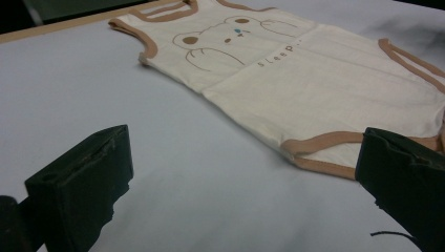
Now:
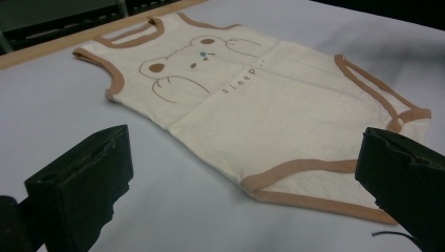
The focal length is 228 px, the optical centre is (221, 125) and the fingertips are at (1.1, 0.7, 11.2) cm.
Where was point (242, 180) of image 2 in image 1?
[283, 143]
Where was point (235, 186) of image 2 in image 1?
[274, 151]
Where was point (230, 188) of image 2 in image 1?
[268, 152]
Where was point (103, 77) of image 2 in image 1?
[137, 45]
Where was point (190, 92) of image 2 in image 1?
[224, 63]
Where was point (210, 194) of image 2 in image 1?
[246, 156]
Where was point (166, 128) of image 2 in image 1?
[199, 92]
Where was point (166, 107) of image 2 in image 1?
[200, 74]
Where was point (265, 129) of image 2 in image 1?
[304, 101]
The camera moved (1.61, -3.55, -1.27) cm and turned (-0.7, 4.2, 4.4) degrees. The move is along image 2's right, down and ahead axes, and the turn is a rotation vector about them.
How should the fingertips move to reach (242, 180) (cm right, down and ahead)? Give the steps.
In image 1: (283, 143)
Lens distortion: small
With the camera's turn undone = (283, 143) rotated by (0.7, -4.2, -4.4) degrees = (266, 136)
Disparity in y = 136 - 180 = -44 px
Pixels from centre = 136 - 125 = 11 px
Depth = (focal length * move down - pixels from centre * move ahead) / disparity = (228 * (-3.55) - 11 * (-1.27)) / (-44) = (-809.4 - (-13.97)) / (-44) = -795.43 / (-44) = 18.1 cm
Right of the camera = (x - centre x) * depth / focal length = (242 - 221) * 18.1 / 228 = 1.7 cm
Down from the camera = (y - centre y) * depth / focal length = (180 - 125) * 18.1 / 228 = 4.4 cm
Offset = (right, down, depth) - fingertips = (1.7, 4.4, 18.1) - (1.1, 0.7, 11.2) = (0.6, 3.7, 6.9) cm
Would the fingertips close on that exact spot? no
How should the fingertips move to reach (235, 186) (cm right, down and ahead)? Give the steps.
In image 1: (274, 151)
Lens distortion: small
With the camera's turn undone = (274, 151) rotated by (0.7, -4.2, -4.4) degrees = (258, 144)
Disparity in y = 144 - 186 = -42 px
Pixels from centre = 144 - 125 = 19 px
Depth = (focal length * move down - pixels from centre * move ahead) / disparity = (228 * (-3.55) - 19 * (-1.27)) / (-42) = (-809.4 - (-24.13)) / (-42) = -785.27 / (-42) = 18.7 cm
Right of the camera = (x - centre x) * depth / focal length = (235 - 221) * 18.7 / 228 = 1.1 cm
Down from the camera = (y - centre y) * depth / focal length = (186 - 125) * 18.7 / 228 = 5.0 cm
Offset = (right, down, depth) - fingertips = (1.1, 5.0, 18.7) - (1.1, 0.7, 11.2) = (0.0, 4.3, 7.5) cm
Would the fingertips close on that exact spot? no
